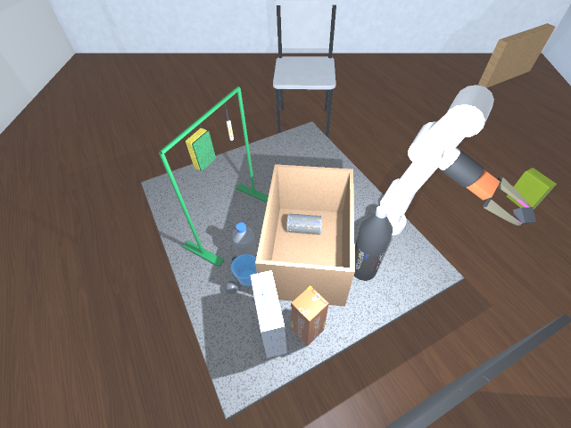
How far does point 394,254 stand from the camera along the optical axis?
1.134 m

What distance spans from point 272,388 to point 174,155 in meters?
2.080

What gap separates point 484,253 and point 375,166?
0.913 metres

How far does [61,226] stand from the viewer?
2.157 meters

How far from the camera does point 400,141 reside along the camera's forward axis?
259.7 cm

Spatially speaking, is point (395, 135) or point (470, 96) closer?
point (470, 96)

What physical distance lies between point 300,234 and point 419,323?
0.955 metres

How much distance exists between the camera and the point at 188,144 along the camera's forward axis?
33.57 inches

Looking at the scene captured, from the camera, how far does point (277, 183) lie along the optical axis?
1.117 metres

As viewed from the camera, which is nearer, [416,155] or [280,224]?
[416,155]

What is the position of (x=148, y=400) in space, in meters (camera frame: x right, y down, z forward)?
(-0.628, 0.857, 1.518)

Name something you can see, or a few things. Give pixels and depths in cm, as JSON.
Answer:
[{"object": "bottle", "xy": [244, 241], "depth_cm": 103.8}, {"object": "sponge", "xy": [201, 149], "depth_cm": 87.8}, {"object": "block", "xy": [525, 215], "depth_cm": 87.8}]

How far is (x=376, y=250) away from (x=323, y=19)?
201.2cm

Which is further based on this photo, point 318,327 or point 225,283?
point 225,283

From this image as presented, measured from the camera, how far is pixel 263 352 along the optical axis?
94.5 cm

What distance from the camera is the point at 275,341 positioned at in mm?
843

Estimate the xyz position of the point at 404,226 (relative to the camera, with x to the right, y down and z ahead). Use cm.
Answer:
(42.3, 4.6, 117.6)

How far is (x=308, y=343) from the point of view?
93.9 centimetres
